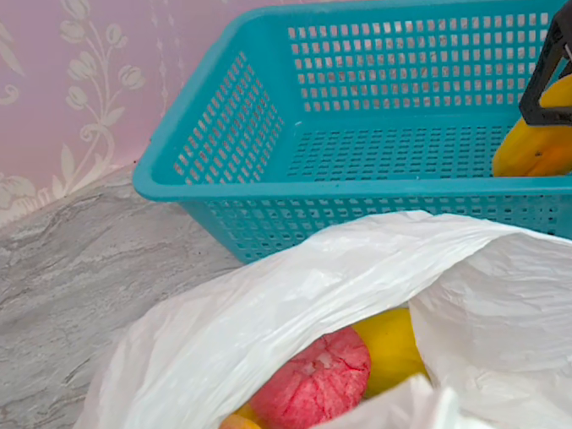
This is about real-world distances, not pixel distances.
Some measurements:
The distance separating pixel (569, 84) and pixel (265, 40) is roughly 33.6 cm.
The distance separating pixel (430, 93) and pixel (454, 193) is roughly 25.2 cm.
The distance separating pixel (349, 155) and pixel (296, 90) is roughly 9.2 cm.
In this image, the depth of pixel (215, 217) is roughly 45.2 cm.
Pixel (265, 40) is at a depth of 60.8 cm.
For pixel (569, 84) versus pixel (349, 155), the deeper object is pixel (349, 155).
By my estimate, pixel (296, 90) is 62.8 cm from the camera.
